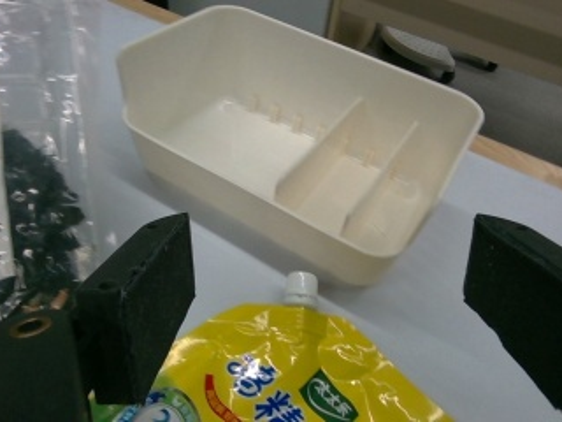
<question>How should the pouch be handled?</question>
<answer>Gently, without squeezing it hard.</answer>
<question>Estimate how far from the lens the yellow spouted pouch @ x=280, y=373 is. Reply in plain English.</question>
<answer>It's roughly 8.1 in from the lens.</answer>
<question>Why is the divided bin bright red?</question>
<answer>It isn't red; it's cream-white.</answer>
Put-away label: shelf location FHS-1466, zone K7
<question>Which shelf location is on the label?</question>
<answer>The shelf location is FHS-1466.</answer>
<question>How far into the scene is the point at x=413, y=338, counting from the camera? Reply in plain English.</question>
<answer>I'd say 9.4 in.</answer>
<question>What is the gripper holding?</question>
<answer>The gripper isn't holding anything.</answer>
